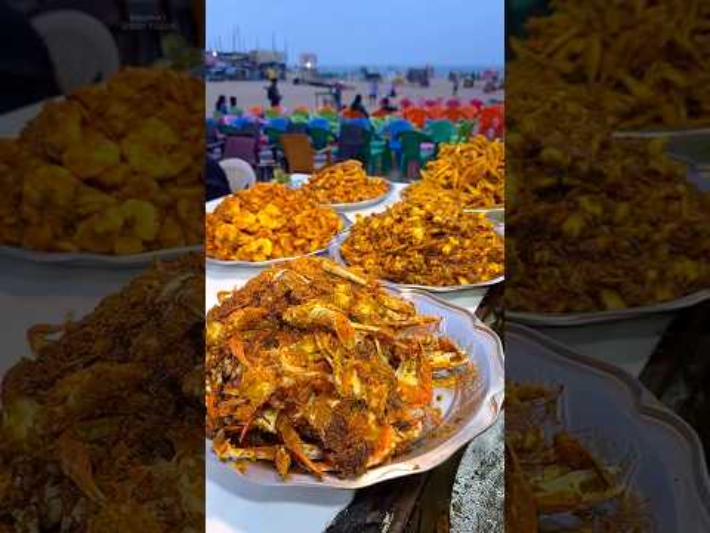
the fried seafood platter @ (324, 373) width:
1.1 ft.
